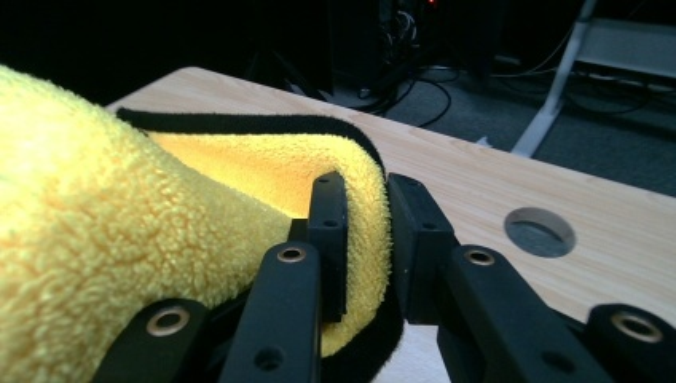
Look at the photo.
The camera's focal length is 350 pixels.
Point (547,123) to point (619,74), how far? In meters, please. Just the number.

0.534

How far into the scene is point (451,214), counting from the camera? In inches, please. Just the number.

11.2

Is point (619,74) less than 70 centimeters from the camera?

No.

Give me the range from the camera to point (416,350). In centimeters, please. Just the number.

21.0

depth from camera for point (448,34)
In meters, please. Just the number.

1.610

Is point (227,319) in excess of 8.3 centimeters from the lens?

No.

